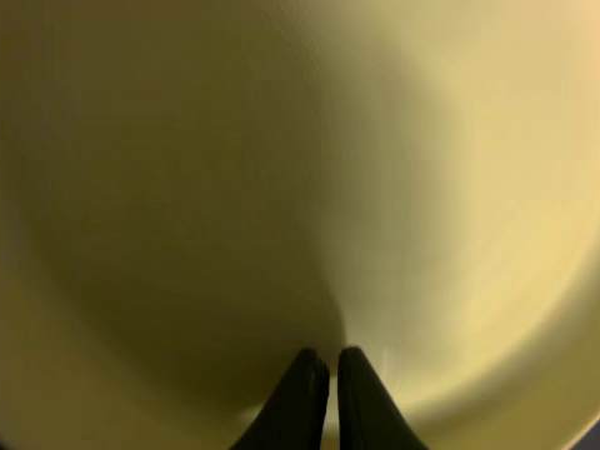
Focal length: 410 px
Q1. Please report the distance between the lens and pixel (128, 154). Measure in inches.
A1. It's 3.1 in away.

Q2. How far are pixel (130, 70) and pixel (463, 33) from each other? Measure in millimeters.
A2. 71 mm or so.

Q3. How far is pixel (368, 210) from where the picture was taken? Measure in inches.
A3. I'd say 3.6 in.

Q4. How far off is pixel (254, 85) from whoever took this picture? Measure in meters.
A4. It's 0.082 m away.

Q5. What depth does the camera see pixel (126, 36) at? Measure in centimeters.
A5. Roughly 7.5 cm.

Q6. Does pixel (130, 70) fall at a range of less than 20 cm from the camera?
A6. yes

